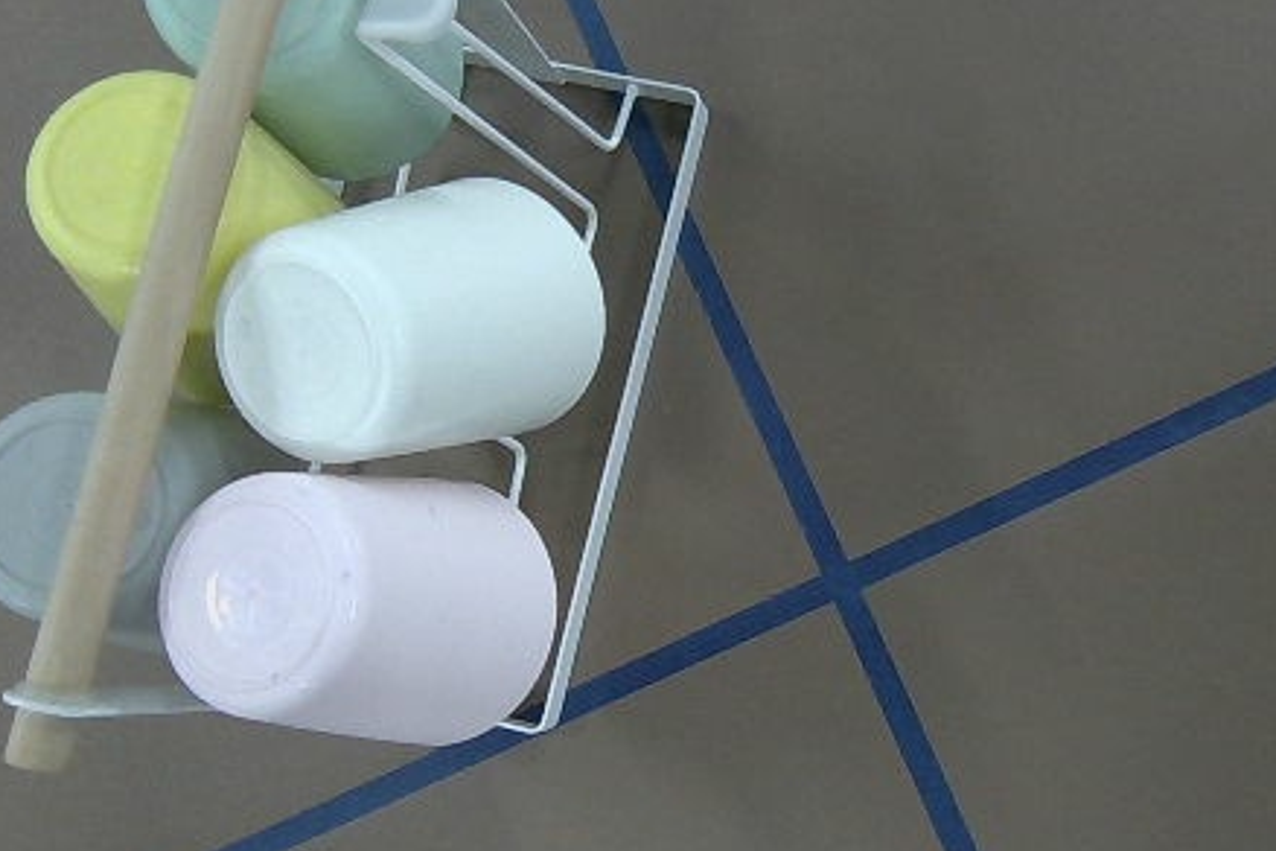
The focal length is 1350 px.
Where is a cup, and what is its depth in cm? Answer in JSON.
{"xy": [432, 316], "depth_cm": 32.7}
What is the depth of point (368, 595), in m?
0.31
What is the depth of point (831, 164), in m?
0.47
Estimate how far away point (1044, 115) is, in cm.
46.1
